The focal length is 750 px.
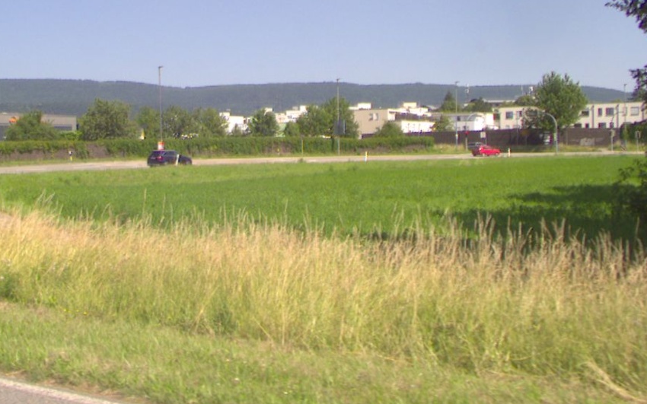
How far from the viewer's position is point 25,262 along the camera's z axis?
860 centimetres

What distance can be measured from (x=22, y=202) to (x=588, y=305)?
21275 mm

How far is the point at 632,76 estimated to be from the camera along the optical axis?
1180cm

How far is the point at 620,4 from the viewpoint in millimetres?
12184

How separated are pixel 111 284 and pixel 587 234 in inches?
647

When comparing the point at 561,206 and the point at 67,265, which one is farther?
the point at 561,206

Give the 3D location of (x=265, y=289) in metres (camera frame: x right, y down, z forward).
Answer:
(-0.59, 0.81, 7.26)

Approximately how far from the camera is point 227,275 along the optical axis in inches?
336

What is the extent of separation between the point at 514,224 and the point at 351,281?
1634 centimetres

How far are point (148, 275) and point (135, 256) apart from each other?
0.77 metres

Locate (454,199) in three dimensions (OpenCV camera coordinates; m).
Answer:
(5.66, -0.14, 35.01)

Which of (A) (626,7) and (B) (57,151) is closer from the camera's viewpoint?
(A) (626,7)

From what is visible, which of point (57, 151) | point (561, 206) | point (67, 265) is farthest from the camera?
point (57, 151)

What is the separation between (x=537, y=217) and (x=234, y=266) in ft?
63.2

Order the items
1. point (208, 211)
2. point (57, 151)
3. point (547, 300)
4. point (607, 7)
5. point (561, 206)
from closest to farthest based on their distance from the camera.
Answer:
point (547, 300), point (607, 7), point (208, 211), point (561, 206), point (57, 151)

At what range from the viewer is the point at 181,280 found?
815 centimetres

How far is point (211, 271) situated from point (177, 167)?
5523 centimetres

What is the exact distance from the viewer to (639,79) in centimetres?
1190

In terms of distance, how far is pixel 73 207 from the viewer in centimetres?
2056

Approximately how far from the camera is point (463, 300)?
7850 millimetres

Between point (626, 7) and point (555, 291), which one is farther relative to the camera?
point (626, 7)

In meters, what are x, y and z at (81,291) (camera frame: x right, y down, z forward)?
(-2.74, 0.97, 8.15)

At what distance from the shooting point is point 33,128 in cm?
7533
